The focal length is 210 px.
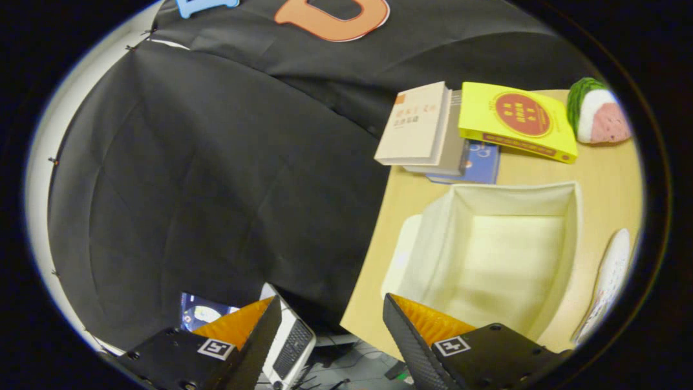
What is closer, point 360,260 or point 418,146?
point 418,146

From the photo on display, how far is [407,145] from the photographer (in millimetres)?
453

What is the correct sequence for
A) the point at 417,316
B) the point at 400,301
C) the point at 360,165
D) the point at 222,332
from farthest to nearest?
the point at 360,165 > the point at 400,301 > the point at 417,316 > the point at 222,332

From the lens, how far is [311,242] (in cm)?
92.9

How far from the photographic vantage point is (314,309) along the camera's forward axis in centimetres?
96.8

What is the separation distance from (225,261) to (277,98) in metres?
0.812

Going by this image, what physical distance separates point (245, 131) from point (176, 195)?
1.322 ft

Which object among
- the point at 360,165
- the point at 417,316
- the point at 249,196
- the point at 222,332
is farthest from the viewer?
the point at 360,165

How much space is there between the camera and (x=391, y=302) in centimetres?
12.3

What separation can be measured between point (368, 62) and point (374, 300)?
80.4 centimetres

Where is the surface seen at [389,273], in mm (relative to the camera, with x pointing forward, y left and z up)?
(470, -108, -220)

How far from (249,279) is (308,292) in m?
0.322

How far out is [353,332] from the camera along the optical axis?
454 millimetres

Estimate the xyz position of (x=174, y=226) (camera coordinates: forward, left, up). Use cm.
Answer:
(61.6, 69.3, -13.4)

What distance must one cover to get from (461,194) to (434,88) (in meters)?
0.368

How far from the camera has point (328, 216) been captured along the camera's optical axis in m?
0.939

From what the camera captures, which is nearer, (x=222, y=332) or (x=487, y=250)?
(x=222, y=332)

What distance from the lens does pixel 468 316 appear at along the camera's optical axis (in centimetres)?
26.9

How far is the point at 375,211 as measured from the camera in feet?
3.403

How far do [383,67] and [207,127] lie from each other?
26.99 inches

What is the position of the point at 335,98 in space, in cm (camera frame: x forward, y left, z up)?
(76.5, 4.1, 45.2)

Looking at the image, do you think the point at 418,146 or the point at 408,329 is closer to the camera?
the point at 408,329

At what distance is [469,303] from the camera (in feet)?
0.934
